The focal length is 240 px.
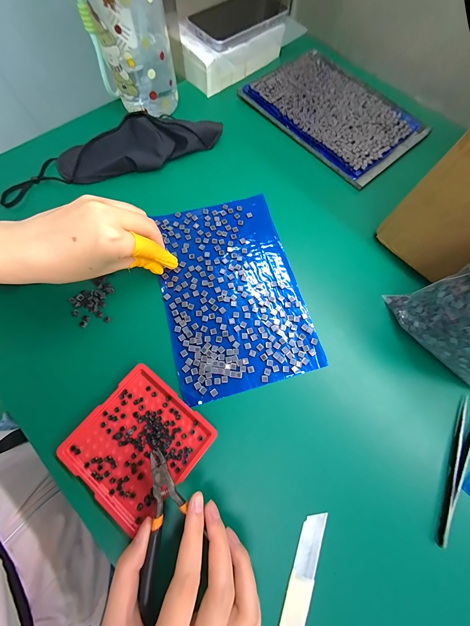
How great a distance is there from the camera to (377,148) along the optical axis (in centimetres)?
34.0

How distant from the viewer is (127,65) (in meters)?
0.295

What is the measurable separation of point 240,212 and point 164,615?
0.352 m

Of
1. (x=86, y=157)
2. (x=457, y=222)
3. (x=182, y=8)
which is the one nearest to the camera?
(x=457, y=222)

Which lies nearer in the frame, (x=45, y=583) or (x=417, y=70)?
(x=45, y=583)

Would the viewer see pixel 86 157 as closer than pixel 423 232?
No

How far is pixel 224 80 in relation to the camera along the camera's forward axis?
37.6cm

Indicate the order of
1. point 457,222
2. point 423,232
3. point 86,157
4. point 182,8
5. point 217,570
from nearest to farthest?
point 217,570, point 457,222, point 423,232, point 86,157, point 182,8

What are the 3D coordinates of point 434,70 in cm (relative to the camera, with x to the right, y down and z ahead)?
(32.0, -39.0, 38.3)

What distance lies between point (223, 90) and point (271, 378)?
451 millimetres

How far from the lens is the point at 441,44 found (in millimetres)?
366

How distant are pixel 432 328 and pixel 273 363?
5.90 inches

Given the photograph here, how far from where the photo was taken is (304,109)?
14.04 inches

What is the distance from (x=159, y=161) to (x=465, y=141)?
0.313 metres

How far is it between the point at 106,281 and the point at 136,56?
0.294 m

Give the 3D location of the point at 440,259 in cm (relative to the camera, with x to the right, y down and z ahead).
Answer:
(21.5, -5.6, 25.1)

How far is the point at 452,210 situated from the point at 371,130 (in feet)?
0.716

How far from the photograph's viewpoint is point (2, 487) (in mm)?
298

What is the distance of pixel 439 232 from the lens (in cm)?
23.6

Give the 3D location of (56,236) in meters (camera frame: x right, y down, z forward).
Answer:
(-0.136, -0.058, 0.183)

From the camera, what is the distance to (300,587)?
187mm

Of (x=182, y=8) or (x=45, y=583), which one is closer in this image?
(x=45, y=583)

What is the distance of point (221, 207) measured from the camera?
30.5 cm
